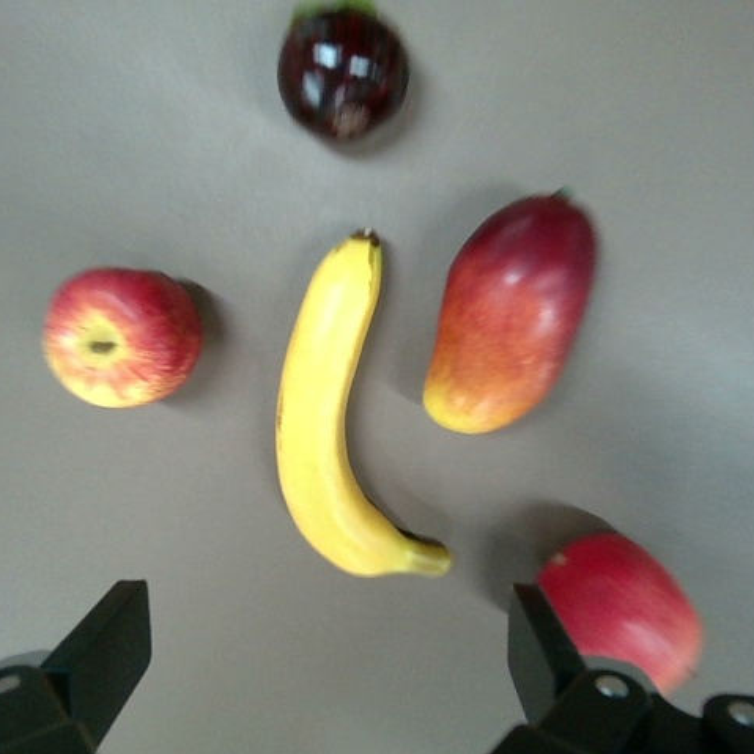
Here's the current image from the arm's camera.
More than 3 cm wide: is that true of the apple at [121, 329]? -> yes
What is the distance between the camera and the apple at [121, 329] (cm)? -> Maybe 28.4 cm.
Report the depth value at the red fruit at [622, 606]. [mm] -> Estimated at 281 mm.
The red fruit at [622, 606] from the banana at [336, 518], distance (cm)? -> Straight line: 14.5 cm.
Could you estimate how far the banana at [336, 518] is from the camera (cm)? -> Somewhere near 32.3 cm.
